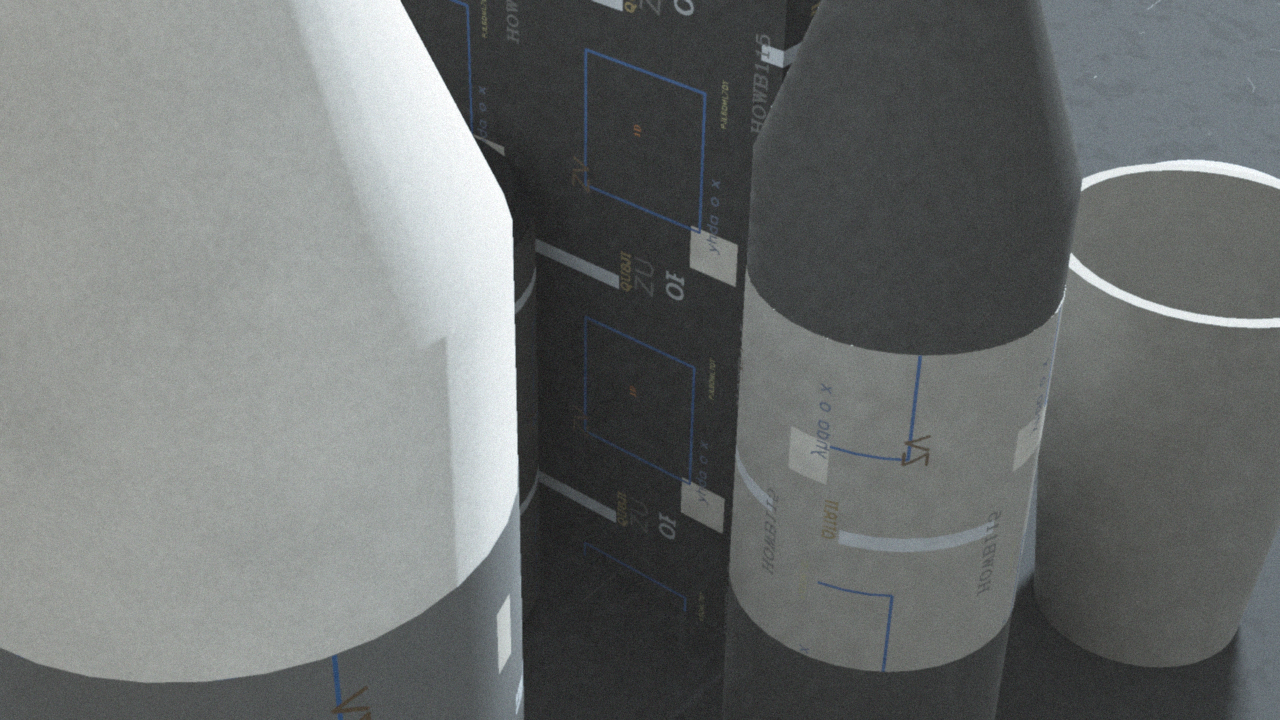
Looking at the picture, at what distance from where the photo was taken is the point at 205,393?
196 millimetres

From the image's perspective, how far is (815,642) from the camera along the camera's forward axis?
0.379m

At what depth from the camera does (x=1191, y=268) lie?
0.441 m

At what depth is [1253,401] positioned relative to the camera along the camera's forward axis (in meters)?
0.389

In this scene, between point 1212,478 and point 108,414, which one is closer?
point 108,414

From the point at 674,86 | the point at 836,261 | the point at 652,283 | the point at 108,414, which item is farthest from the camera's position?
the point at 652,283

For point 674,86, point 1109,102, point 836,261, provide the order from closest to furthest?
point 836,261
point 674,86
point 1109,102

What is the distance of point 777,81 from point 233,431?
19.0 centimetres

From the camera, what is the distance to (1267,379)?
385mm

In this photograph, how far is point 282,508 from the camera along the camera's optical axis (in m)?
0.205

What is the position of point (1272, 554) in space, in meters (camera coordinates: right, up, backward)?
(0.157, -0.048, -0.475)

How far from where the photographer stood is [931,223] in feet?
1.063

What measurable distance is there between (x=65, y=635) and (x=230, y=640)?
0.061 ft

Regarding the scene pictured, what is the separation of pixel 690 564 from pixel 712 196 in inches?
3.84

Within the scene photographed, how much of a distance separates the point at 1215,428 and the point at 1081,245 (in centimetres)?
5.7

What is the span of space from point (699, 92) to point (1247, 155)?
0.339 meters

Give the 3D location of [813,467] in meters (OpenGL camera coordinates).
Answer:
(0.032, -0.020, -0.358)

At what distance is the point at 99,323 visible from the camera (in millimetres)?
193

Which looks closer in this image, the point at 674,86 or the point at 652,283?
the point at 674,86

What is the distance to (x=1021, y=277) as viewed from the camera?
334mm

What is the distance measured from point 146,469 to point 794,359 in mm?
171

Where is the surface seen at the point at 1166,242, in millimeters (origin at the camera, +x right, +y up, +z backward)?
(121, 27, -439)

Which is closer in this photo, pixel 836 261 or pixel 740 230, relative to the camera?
pixel 836 261
